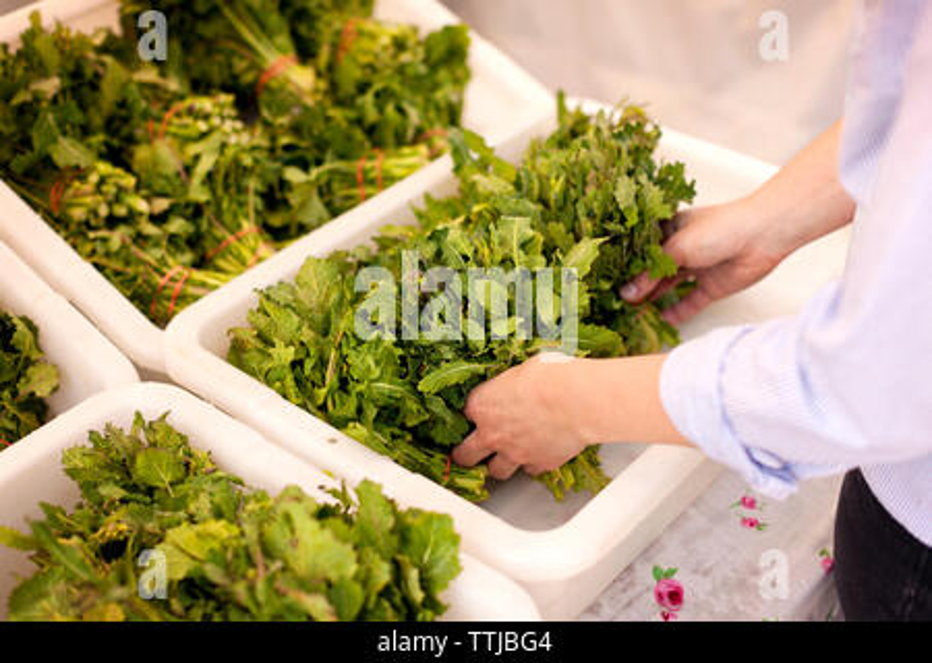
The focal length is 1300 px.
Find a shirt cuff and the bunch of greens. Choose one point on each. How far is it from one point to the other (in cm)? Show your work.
Shirt cuff: pixel (713, 415), depth ≈ 83.7 cm
Bunch of greens: pixel (460, 233), depth ≈ 108.3 cm
Gap across the image ≈ 21.3 cm
Depth gap = 108.3 - 83.7 = 24.6 cm
Distance = √(gap across the image² + depth gap²) = √(21.3² + 24.6²) = 32.5 cm
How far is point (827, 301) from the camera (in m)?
0.800
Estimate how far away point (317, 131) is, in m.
1.396
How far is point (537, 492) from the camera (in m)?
1.140
